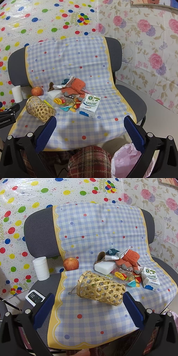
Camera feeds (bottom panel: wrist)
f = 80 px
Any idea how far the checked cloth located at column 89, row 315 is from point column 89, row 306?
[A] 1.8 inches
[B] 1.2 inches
B

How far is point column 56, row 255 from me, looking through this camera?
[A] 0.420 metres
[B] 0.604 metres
A

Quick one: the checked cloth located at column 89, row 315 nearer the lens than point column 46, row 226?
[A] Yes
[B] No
A

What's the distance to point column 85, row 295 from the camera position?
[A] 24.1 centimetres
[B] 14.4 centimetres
A

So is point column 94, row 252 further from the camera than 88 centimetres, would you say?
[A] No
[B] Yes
A

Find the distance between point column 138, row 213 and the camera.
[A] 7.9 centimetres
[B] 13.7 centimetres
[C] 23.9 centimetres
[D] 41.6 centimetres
D

